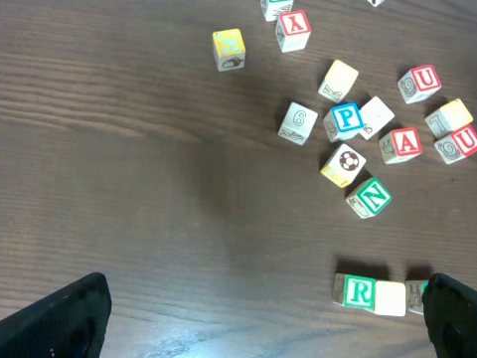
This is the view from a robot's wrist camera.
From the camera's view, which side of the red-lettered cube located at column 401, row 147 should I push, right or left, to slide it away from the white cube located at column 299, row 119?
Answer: Left.
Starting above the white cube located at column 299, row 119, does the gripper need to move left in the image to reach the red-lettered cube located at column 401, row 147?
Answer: No.
